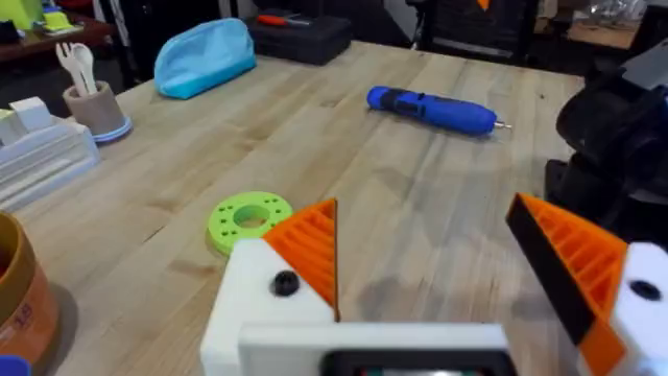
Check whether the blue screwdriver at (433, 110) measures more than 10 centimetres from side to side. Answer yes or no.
no
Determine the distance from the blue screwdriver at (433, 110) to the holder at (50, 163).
51.9 centimetres
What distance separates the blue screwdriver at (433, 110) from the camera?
58.0 centimetres
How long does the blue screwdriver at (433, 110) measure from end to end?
22.8 centimetres
